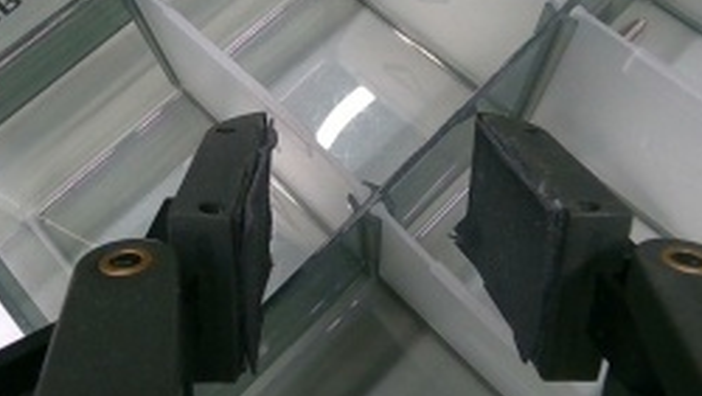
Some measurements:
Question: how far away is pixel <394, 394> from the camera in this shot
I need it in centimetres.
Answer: 12.1 cm

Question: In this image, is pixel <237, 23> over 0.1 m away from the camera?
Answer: yes

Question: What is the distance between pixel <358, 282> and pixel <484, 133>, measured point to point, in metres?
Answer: 0.050 m

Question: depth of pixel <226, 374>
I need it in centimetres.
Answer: 7.7 cm

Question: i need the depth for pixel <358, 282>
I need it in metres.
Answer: 0.127 m

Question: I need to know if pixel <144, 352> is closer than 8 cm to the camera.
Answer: yes

